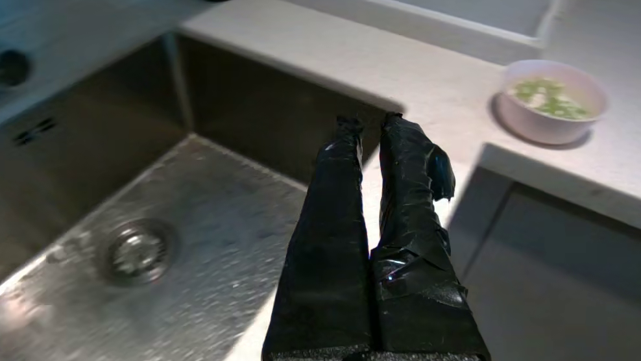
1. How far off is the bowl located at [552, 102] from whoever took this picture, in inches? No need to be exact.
19
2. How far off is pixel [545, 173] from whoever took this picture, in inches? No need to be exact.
18
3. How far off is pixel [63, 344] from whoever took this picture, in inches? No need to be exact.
20
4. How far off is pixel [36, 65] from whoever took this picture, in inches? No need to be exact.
21
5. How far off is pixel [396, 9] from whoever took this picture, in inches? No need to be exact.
24
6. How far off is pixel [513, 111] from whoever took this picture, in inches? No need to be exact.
19
